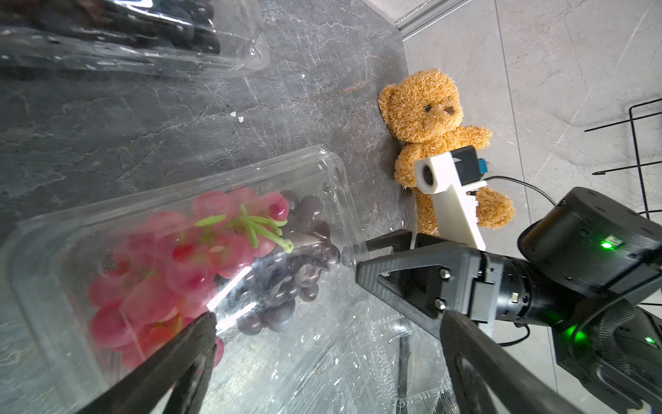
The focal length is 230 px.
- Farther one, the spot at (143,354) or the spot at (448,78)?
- The spot at (448,78).
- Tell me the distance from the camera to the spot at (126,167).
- 14.1 cm.
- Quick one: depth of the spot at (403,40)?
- 56.5 cm.
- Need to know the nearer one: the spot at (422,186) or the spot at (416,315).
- The spot at (416,315).
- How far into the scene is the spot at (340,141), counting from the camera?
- 31.0 cm.
